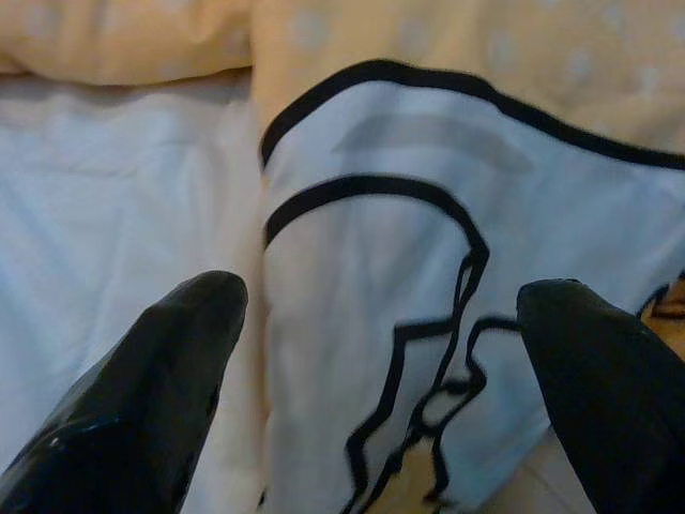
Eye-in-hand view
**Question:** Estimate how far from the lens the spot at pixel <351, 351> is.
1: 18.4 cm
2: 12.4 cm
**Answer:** 2: 12.4 cm

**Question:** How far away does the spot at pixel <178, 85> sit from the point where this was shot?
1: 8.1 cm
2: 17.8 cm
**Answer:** 2: 17.8 cm

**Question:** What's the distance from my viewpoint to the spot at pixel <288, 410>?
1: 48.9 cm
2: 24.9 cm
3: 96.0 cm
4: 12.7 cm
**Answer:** 4: 12.7 cm

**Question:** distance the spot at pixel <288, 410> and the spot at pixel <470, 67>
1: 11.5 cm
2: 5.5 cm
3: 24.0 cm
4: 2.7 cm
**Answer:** 1: 11.5 cm

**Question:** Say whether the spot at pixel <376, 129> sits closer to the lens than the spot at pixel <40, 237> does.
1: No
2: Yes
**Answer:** 2: Yes

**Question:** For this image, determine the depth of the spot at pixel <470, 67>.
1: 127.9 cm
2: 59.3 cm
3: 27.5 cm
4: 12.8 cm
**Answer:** 4: 12.8 cm

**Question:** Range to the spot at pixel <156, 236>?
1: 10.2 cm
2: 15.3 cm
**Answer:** 2: 15.3 cm

